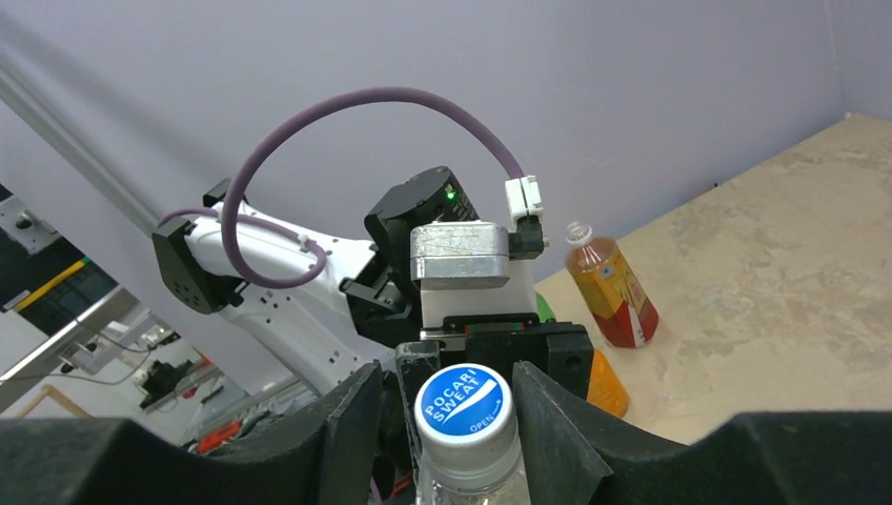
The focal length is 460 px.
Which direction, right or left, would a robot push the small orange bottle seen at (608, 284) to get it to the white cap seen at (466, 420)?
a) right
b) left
b
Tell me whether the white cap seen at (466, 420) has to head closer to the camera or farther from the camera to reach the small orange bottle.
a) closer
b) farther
b
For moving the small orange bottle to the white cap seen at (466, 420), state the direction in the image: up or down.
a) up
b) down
b
